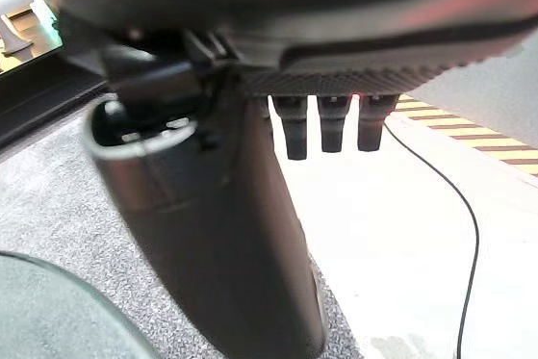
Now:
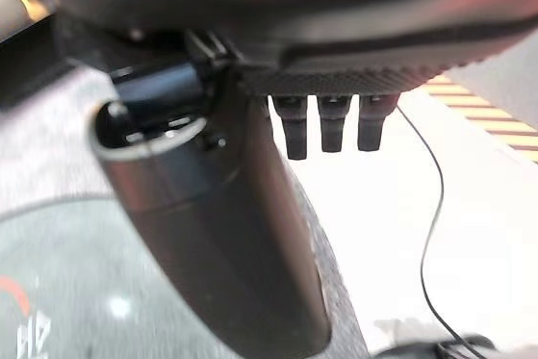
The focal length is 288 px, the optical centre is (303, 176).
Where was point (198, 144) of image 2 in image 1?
on the gripper
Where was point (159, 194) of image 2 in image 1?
on the gripper
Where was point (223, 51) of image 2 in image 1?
on the gripper
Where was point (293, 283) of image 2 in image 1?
on the gripper
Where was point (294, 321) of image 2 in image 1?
on the gripper
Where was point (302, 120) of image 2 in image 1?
on the gripper
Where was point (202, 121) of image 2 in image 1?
moved
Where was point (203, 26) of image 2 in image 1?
on the gripper
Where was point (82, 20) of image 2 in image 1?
on the gripper
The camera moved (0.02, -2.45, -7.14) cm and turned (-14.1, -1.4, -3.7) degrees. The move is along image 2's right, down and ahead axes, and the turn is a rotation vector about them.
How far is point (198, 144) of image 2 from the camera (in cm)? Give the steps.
Match in image 1: it moves with the camera, so can't triangulate
Depth ≈ 6.0 cm
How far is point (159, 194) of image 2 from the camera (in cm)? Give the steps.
Match in image 1: it moves with the camera, so can't triangulate
Depth ≈ 6.0 cm
